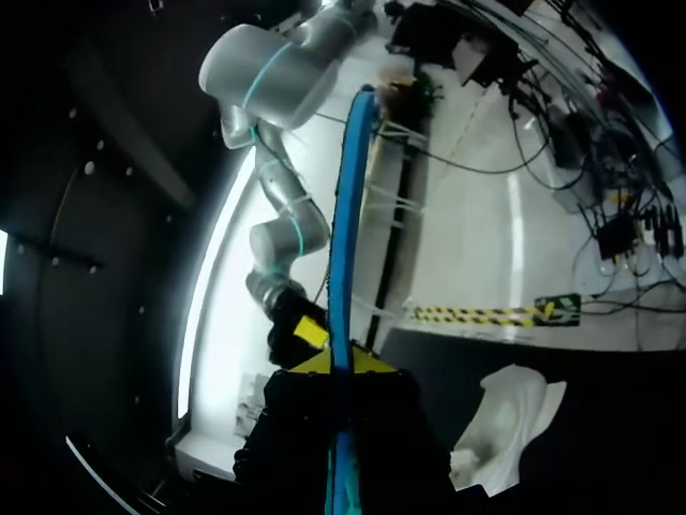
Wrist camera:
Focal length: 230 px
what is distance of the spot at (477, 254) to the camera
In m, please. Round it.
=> About 1.50 m.
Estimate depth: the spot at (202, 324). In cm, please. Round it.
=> About 275 cm.
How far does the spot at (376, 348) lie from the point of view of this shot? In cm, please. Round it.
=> About 296 cm.
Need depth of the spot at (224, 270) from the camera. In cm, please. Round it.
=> About 293 cm.
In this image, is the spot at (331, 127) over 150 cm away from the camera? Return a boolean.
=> True
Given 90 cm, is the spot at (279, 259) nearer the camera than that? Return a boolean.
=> True
